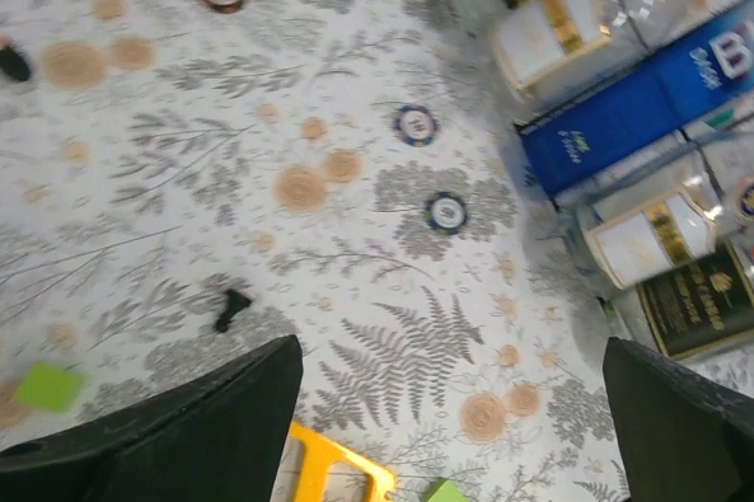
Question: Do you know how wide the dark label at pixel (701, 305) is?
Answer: 7.9 cm.

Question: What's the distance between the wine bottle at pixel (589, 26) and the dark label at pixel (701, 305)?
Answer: 23.1 cm.

